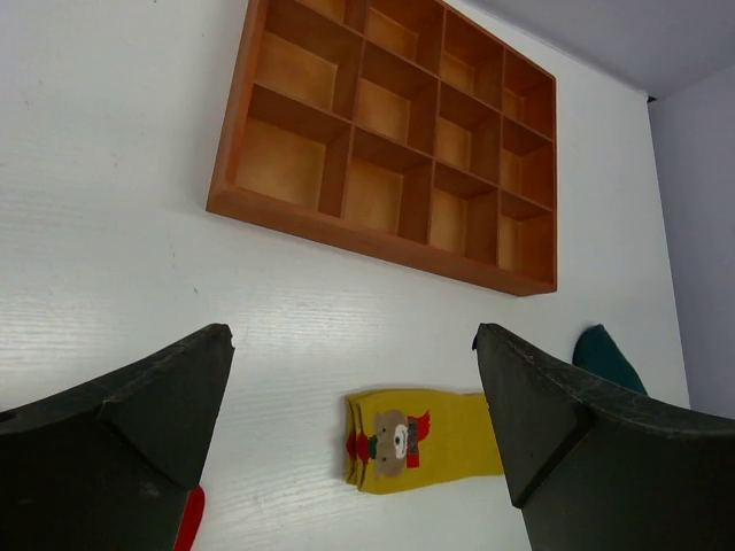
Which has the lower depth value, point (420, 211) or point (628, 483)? point (628, 483)
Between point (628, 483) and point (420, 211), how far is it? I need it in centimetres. 34.9
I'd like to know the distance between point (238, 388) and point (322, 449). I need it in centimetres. 8.4
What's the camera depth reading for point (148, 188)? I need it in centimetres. 31.3
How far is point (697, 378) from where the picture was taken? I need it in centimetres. 69.6
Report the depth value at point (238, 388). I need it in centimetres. 32.6
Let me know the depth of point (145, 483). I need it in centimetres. 9.3
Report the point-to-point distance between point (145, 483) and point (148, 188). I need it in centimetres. 26.8
